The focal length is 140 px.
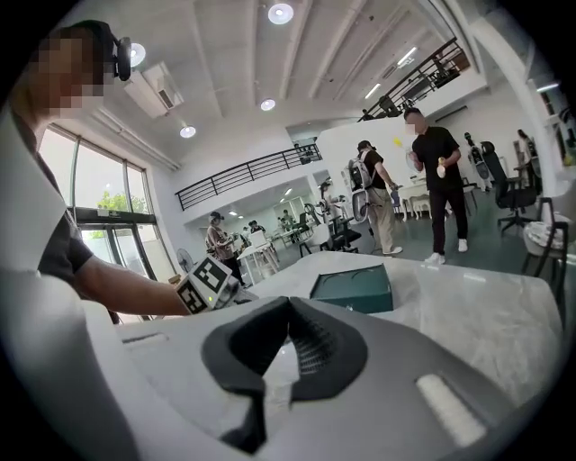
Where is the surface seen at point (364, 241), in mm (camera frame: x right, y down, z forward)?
(1737, 302, 2841)

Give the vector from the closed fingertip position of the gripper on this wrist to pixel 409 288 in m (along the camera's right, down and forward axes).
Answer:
(0.403, 0.145, 0.230)

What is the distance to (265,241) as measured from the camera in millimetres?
2479

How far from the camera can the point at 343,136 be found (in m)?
3.815

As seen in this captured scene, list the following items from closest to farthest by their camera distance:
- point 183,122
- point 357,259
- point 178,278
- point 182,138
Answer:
1. point 357,259
2. point 178,278
3. point 183,122
4. point 182,138

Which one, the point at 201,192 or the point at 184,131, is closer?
the point at 184,131

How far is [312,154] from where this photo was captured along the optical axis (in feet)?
19.506

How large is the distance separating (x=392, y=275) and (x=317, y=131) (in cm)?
863.0

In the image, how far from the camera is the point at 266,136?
5143 mm

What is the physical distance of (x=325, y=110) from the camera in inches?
221.64

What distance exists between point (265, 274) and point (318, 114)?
7.526 meters

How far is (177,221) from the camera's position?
162.26 inches

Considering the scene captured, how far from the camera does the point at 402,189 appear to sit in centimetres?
254.9

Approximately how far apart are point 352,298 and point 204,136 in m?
6.949

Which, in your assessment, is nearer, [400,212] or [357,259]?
[357,259]

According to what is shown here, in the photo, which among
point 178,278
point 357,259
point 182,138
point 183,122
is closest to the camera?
point 357,259

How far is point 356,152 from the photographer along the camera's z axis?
359.5cm

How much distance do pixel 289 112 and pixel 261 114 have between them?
52.88 inches

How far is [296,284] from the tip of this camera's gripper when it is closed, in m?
0.647

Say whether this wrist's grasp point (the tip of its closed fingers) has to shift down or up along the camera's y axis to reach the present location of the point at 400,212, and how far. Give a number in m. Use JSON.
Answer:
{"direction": "up", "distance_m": 0.486}

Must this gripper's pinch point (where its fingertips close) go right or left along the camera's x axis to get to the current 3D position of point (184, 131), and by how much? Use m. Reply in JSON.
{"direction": "left", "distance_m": 3.399}

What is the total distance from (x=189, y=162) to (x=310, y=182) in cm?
516.3

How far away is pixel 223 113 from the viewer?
4.452m

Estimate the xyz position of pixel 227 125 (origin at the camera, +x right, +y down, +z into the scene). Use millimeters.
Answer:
(-2627, -4418, 4710)

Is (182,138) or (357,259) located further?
(182,138)

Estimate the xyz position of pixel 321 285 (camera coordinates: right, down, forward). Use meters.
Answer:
(0.124, 0.214, 0.476)

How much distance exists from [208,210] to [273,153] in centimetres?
348.8
